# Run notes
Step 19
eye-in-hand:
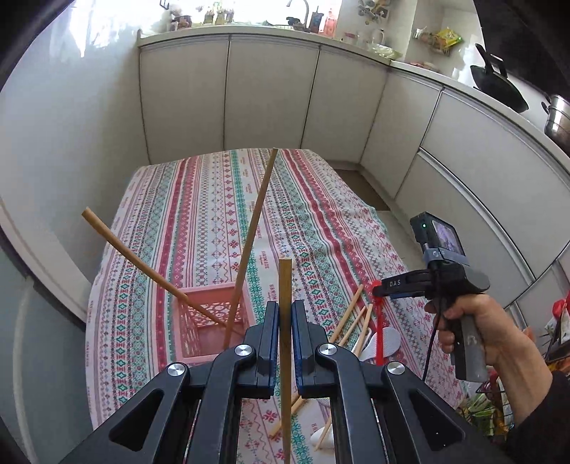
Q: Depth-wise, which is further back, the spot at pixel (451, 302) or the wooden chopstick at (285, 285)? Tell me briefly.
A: The spot at pixel (451, 302), by depth.
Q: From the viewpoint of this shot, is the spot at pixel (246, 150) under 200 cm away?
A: yes
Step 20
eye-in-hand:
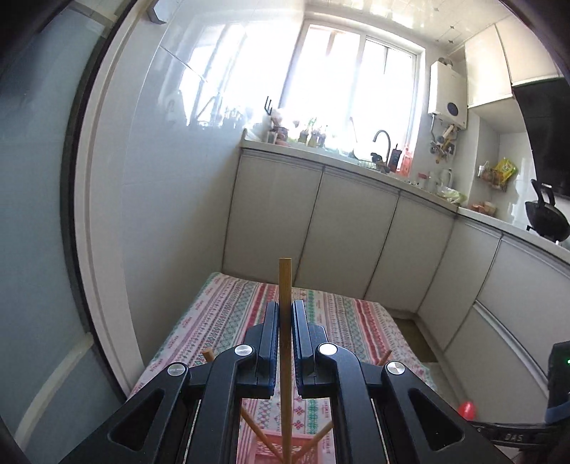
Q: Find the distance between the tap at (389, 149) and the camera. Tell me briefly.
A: Somewhere near 124.1 cm.
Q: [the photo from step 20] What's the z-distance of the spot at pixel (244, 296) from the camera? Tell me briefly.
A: 59.2 cm from the camera.
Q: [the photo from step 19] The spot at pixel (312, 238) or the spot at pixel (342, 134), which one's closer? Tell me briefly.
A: Pretty sure it's the spot at pixel (312, 238).
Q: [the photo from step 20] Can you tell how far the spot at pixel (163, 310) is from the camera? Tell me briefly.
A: The camera is 58.6 cm from the spot at pixel (163, 310).
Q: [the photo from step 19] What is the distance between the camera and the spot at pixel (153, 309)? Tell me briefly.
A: Looks like 27.4 cm.
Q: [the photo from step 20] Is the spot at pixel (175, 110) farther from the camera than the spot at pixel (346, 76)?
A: no
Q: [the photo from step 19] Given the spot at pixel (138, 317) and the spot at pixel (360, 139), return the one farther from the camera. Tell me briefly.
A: Probably the spot at pixel (360, 139).
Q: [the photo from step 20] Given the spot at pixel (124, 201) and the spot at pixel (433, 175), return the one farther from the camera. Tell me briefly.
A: I think the spot at pixel (433, 175).
